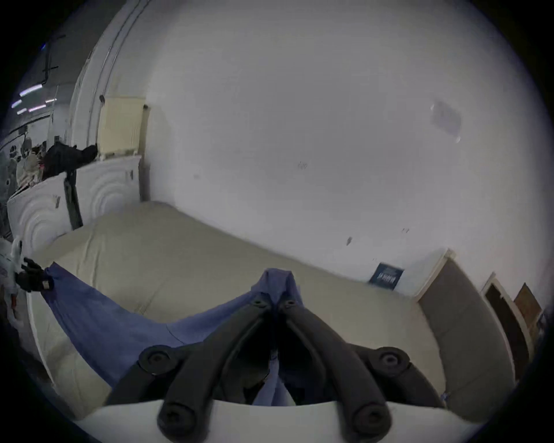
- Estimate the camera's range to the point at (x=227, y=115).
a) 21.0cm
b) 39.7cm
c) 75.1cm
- c
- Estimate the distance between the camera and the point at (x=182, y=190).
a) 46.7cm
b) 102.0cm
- b
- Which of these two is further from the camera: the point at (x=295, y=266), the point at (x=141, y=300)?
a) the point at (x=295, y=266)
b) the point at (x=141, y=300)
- a
